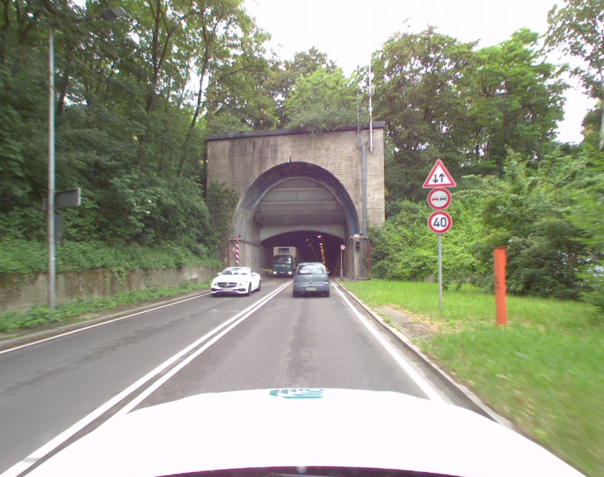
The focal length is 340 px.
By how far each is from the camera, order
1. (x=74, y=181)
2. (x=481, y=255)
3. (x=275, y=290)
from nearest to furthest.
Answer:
(x=74, y=181)
(x=481, y=255)
(x=275, y=290)

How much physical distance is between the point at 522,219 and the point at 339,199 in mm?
19465

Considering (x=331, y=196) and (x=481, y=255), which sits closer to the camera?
(x=481, y=255)

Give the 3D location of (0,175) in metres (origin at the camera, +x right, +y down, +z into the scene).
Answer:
(-9.70, -2.00, 10.78)

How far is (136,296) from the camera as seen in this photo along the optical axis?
42.0ft

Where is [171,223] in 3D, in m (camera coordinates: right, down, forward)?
(-8.40, -0.95, 21.74)

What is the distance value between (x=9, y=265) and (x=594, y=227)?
13.1 meters

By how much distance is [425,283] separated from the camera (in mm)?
20704

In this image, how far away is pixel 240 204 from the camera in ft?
99.6

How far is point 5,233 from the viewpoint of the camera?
1024 cm

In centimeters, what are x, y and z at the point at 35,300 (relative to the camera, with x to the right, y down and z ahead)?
(-750, 172, 924)

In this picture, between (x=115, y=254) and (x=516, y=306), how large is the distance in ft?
48.4

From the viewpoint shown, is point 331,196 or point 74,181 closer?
point 74,181

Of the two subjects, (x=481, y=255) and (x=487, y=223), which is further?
(x=487, y=223)

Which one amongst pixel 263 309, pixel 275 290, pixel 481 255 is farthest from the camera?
pixel 275 290

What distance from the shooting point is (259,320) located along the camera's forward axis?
912 cm

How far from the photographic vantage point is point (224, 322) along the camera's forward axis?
8748 millimetres

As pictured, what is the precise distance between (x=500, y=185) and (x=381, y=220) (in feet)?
45.8

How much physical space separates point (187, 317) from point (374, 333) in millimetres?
5475

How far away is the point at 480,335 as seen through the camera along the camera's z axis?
5537 millimetres

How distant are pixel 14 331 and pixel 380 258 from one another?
78.7 feet

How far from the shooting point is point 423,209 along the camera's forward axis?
28303 millimetres

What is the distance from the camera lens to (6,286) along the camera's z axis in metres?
8.39
